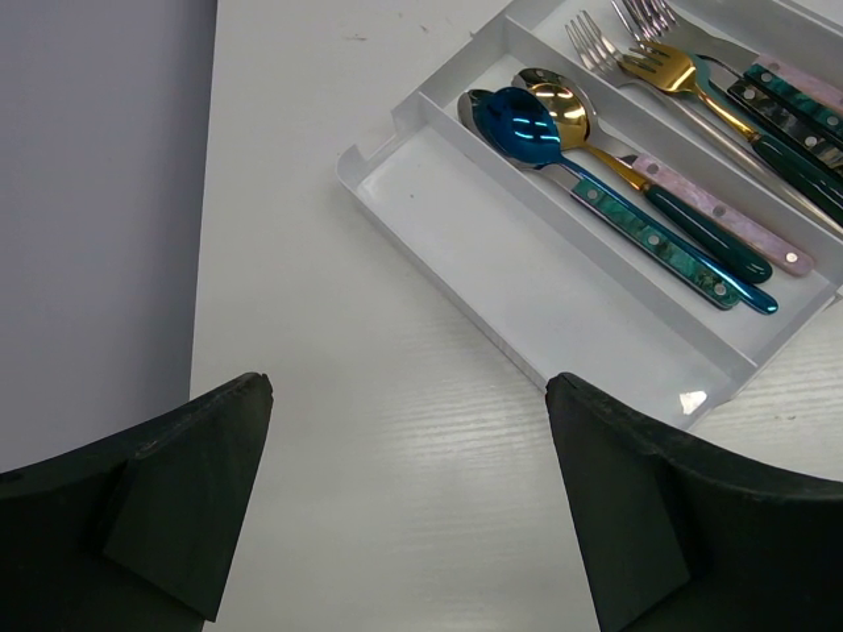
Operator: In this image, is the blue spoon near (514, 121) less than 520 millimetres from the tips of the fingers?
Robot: yes
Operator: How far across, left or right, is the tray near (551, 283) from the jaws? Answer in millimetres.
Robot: 83 millimetres to the right
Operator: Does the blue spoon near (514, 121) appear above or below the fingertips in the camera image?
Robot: above
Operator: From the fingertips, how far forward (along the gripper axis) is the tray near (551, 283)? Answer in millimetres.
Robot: 134 millimetres
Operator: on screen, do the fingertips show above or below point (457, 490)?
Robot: above
